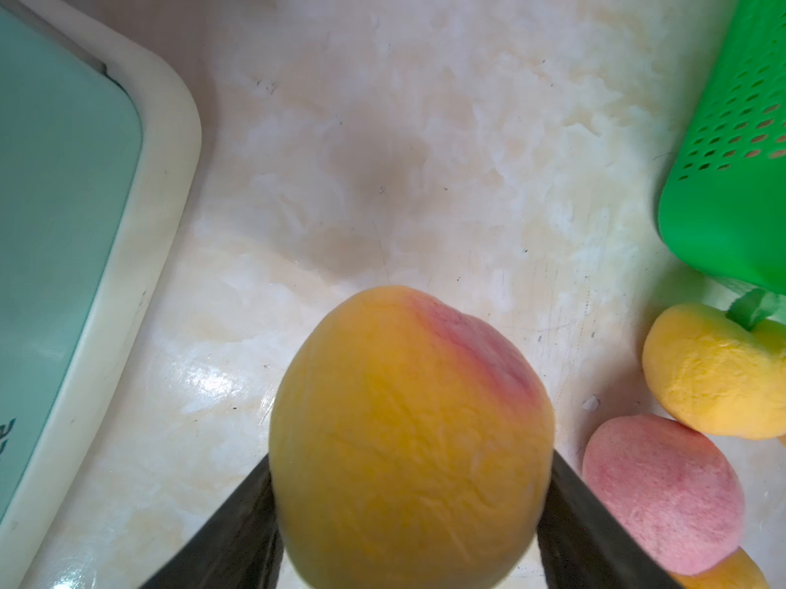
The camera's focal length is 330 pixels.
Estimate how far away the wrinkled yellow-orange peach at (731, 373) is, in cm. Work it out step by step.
Real size ≈ 5.8 cm
Edge pixels: (717, 435), (742, 327)
Apparent size = √((742 - 717)² + (435 - 327)²) = 111 px
Distance = focal length · real size / apparent size = 330 · 5.8 / 111 = 17.2 cm
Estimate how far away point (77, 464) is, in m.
0.145
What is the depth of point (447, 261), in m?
0.188
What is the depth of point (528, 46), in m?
0.182
